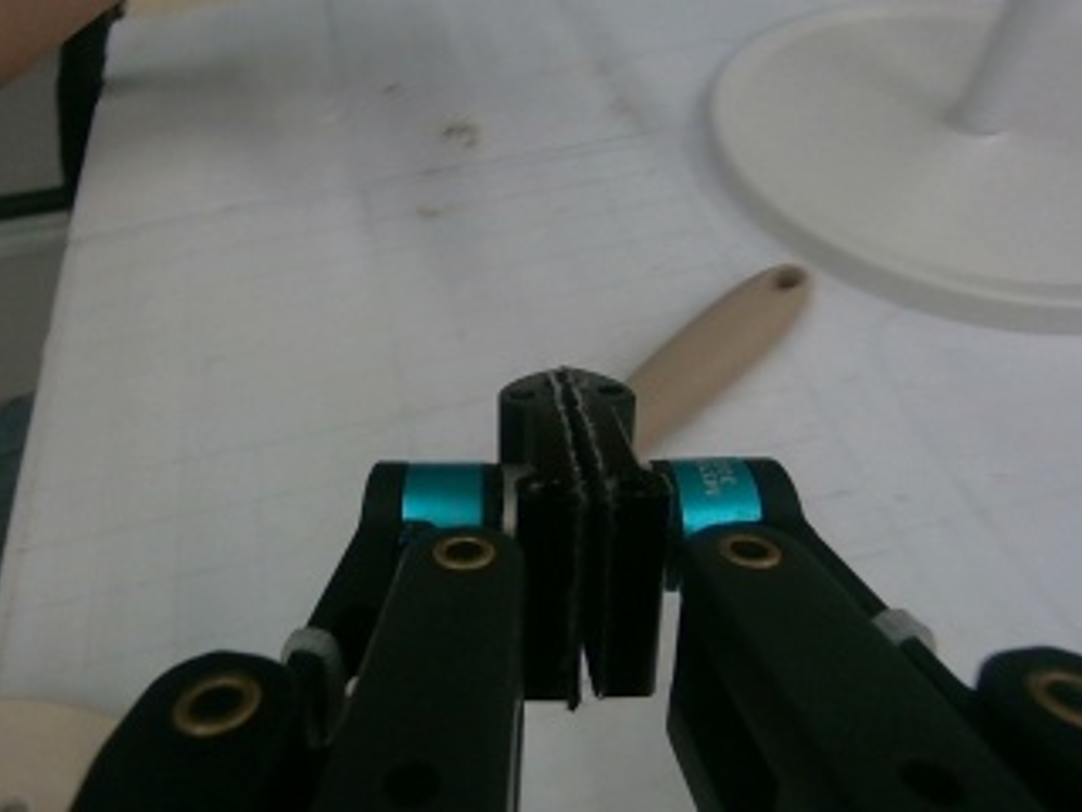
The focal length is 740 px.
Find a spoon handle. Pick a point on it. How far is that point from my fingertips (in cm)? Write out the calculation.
Where the fingertips would meet: pixel (540, 447), depth: about 11.2 cm
Spoon handle: pixel (721, 340), depth: about 22.5 cm
Forward = object depth - fingertip depth = 22.5 - 11.2 = 11.3 cm
Right of the fingertips: about 6.4 cm
Down from the fingertips: about -2.6 cm
Total distance = sqrt(forward^2 + right^2 + down^2) = sqrt(11.3^2 + 6.4^2 + (-2.6)^2) = 13.2 cm
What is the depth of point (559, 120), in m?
0.331
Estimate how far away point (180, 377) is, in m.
0.251
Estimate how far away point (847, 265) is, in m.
0.254
